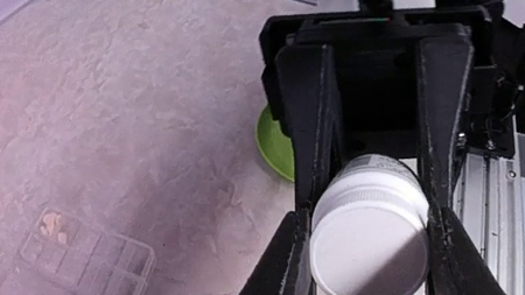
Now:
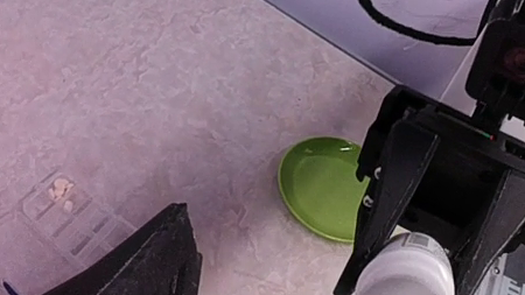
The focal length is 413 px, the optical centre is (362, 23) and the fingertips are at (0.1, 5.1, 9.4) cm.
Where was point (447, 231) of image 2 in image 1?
[401, 139]
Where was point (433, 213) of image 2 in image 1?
[380, 130]
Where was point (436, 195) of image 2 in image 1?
[372, 108]
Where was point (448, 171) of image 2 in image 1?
[361, 76]
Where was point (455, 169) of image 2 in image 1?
[367, 71]
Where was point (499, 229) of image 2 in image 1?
[442, 105]
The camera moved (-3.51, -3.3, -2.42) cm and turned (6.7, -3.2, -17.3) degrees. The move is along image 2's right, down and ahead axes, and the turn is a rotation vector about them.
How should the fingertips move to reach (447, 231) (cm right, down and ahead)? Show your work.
Match in image 1: (401, 139)
Lens distortion: too large to triangulate
Estimated depth ≈ 18.1 cm
Right of the camera ≈ 4.1 cm
Down from the camera ≈ 10.1 cm
From the fingertips = (right, down, depth) - fingertips = (4.1, 10.1, 18.1) - (0.1, 5.1, 9.4) = (4.0, 5.0, 8.7) cm
Would the fingertips close on that exact spot? no
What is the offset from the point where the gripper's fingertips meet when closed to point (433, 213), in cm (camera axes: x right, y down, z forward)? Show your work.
Match in image 1: (380, 130)
Lens distortion: too large to triangulate
Estimated depth ≈ 18.9 cm
Right of the camera ≈ 3.5 cm
Down from the camera ≈ 9.5 cm
From the fingertips = (right, down, depth) - fingertips = (3.5, 9.5, 18.9) - (0.1, 5.1, 9.4) = (3.4, 4.4, 9.5) cm
Would the fingertips close on that exact spot? no
